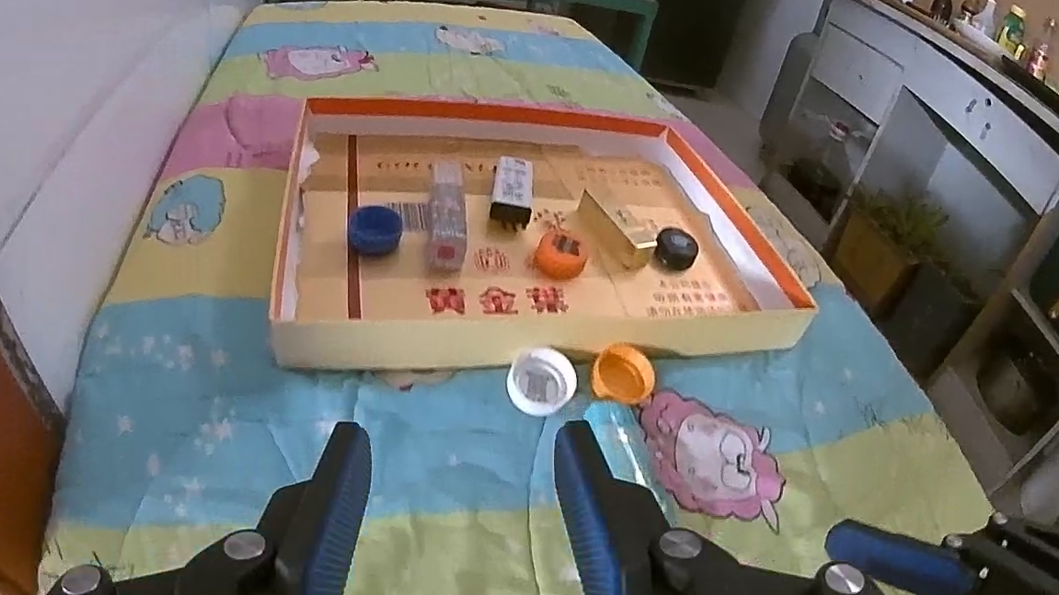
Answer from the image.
Question: Depth to the orange cap near column 623, row 376, please. In cm, please.
Answer: 26.7 cm

Question: will need to grip the white cap near column 542, row 376, how wide is it
In cm, please.
Answer: 3.3 cm

Question: Out of the orange-rimmed cardboard tray and the white cap near column 542, row 376, which one is the farther away?
Answer: the orange-rimmed cardboard tray

